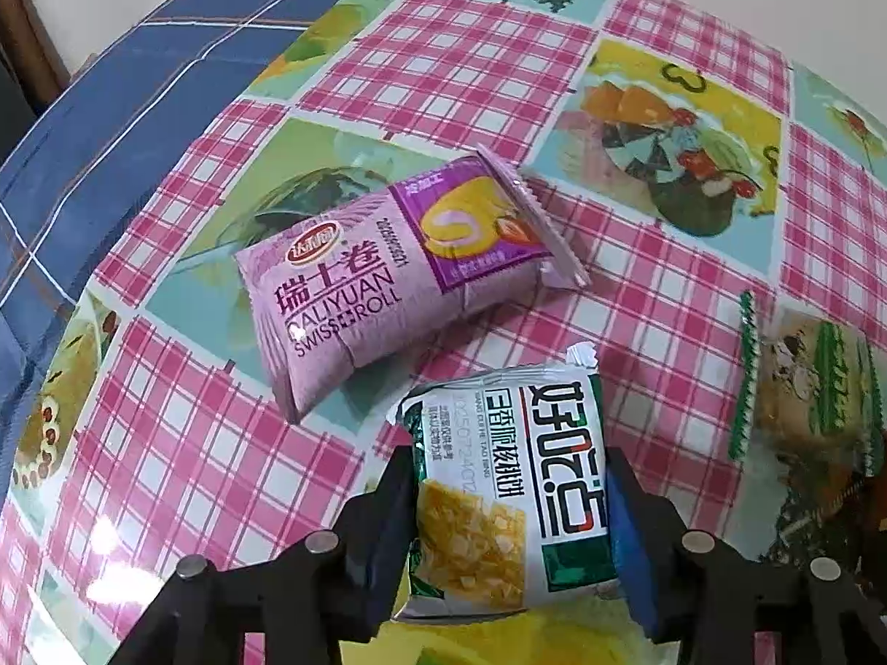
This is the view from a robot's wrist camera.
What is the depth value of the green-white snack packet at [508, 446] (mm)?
107 mm
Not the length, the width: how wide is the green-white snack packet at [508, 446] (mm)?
45 mm
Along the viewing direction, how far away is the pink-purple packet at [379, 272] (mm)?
120 mm
